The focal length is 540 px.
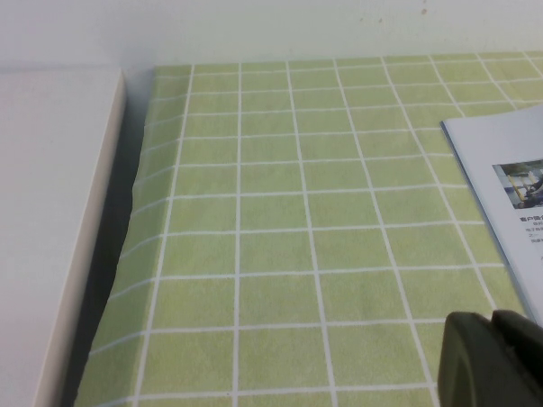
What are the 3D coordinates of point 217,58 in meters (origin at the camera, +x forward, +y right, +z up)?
(0.581, -0.057, 0.153)

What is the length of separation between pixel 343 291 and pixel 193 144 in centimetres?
20.0

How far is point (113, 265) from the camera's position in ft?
1.466

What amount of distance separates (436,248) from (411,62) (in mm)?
282

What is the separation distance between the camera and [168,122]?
1.615 ft

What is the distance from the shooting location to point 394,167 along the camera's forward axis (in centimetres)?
42.8

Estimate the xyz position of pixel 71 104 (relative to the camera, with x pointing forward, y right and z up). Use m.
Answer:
(0.520, -0.189, 0.094)

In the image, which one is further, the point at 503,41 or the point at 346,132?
the point at 503,41

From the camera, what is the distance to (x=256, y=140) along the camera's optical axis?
0.462 metres

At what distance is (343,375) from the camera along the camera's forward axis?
0.929 ft

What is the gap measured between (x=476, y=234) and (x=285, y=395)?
0.577ft

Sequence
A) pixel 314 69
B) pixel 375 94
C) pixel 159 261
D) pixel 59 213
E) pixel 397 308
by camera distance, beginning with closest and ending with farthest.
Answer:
pixel 397 308 → pixel 159 261 → pixel 59 213 → pixel 375 94 → pixel 314 69

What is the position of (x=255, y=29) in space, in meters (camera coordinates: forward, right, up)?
(0.562, -0.017, 0.178)

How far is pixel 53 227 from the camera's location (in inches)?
15.03

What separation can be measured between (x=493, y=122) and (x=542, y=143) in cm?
4.5

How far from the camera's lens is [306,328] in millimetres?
307

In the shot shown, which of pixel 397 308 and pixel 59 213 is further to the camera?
pixel 59 213

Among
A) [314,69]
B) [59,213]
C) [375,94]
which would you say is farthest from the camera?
[314,69]

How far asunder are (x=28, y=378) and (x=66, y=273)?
7.8 cm

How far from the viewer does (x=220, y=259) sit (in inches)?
13.81

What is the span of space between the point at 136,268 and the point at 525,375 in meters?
0.295

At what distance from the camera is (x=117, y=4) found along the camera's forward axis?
541 millimetres

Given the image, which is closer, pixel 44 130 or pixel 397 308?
pixel 397 308
